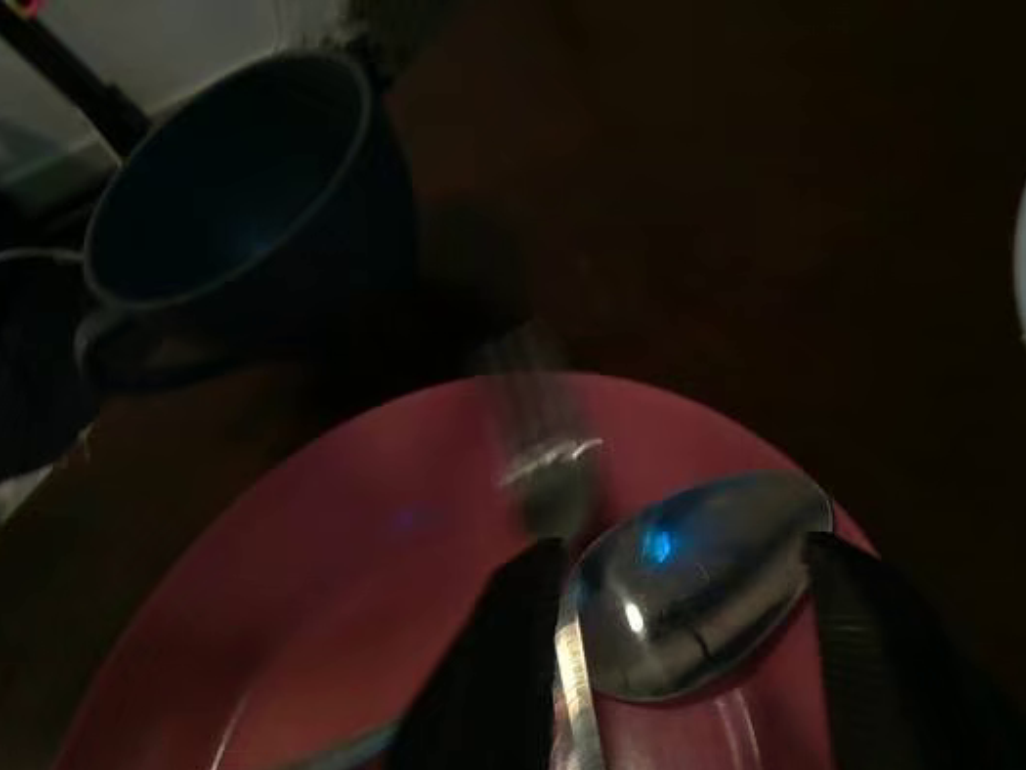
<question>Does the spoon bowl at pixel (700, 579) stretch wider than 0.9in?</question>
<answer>Yes</answer>
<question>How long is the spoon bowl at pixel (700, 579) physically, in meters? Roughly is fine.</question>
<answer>~0.06m</answer>
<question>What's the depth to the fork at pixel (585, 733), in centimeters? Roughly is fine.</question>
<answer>~16cm</answer>
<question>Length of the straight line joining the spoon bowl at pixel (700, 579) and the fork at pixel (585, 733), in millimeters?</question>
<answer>~39mm</answer>
